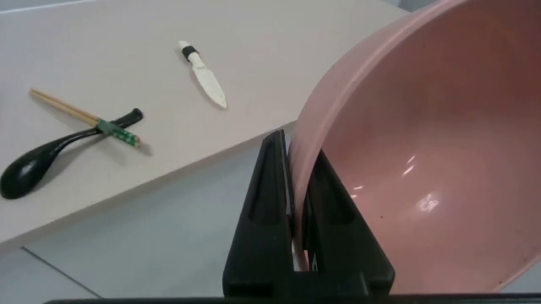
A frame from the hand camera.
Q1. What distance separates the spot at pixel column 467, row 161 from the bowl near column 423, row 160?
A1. 0.024m

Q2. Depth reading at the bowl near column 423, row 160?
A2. 0.162m

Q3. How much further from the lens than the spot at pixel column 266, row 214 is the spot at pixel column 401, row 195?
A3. 0.084m

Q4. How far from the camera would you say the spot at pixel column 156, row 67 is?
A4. 0.428m

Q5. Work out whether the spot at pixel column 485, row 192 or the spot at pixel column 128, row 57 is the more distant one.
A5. The spot at pixel column 128, row 57

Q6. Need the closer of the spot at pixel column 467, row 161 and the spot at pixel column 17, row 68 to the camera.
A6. The spot at pixel column 467, row 161

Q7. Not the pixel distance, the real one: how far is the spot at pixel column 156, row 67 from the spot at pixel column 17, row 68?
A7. 0.188m

